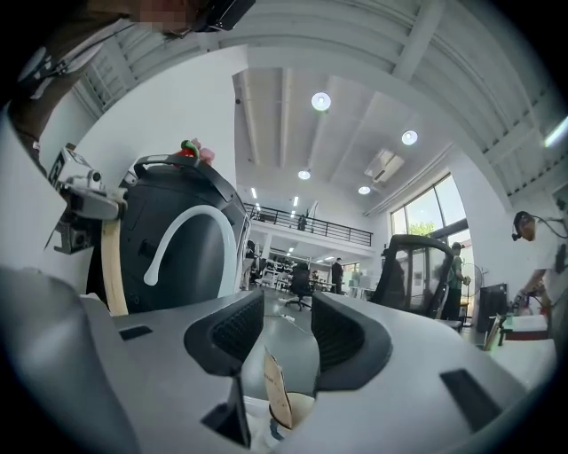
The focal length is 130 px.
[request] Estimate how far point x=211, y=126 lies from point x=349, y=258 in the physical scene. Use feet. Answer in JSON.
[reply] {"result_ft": 25.1}
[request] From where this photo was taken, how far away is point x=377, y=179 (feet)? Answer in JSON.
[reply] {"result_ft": 14.6}
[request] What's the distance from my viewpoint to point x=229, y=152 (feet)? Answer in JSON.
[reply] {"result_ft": 9.2}
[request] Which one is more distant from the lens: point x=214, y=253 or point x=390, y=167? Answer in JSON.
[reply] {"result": "point x=390, y=167"}
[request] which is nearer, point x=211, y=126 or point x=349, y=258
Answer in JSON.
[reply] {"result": "point x=211, y=126"}
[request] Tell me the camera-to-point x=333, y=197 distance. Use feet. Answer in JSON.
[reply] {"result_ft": 22.0}
